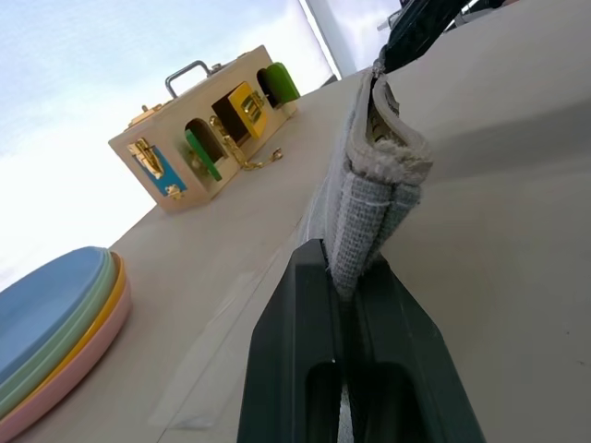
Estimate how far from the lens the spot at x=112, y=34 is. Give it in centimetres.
about 75.7 cm
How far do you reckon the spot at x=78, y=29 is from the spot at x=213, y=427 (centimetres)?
about 81.0 cm
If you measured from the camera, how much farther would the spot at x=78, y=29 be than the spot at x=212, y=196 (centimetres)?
about 21.4 cm
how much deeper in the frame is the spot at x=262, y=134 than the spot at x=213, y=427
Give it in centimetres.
about 39.9 cm
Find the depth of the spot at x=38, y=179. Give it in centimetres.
about 62.2 cm
